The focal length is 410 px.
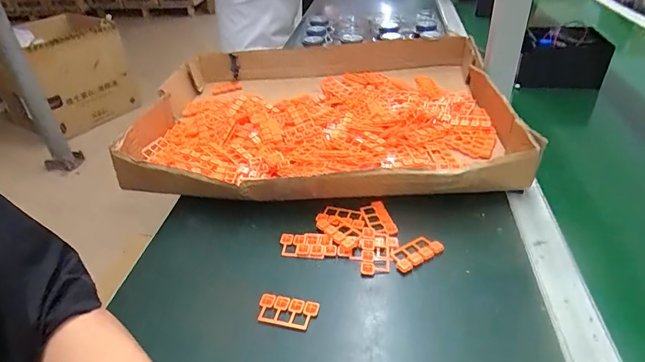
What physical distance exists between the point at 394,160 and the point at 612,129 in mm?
565

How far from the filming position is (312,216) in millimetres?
471

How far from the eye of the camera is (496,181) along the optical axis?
451mm

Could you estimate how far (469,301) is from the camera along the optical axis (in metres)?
0.37

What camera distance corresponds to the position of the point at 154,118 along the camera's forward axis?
6.658 feet

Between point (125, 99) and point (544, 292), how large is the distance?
6.891ft

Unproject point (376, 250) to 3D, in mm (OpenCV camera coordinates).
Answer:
(55, 70, 415)

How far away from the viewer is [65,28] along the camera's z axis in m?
2.02

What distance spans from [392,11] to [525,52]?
2.109 ft

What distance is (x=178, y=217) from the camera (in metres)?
0.47

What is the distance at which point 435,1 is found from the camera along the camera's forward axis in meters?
1.07

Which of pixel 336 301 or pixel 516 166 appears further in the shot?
pixel 516 166

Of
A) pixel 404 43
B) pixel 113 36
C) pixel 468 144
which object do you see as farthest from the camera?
pixel 113 36

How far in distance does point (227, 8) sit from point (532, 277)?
48.17 inches

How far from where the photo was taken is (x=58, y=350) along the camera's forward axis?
282 mm

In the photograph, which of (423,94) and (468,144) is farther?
(423,94)

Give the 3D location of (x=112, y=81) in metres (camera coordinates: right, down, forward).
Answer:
(-1.048, -0.495, 2.039)

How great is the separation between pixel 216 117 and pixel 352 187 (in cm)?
27.8

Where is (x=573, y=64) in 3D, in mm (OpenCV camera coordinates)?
(463, -215, 757)

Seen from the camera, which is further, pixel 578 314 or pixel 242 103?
pixel 242 103

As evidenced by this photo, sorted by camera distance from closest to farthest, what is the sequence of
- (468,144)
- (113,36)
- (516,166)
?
(516,166) → (468,144) → (113,36)

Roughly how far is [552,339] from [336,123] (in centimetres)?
38.5

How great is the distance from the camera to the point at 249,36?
130.5 centimetres
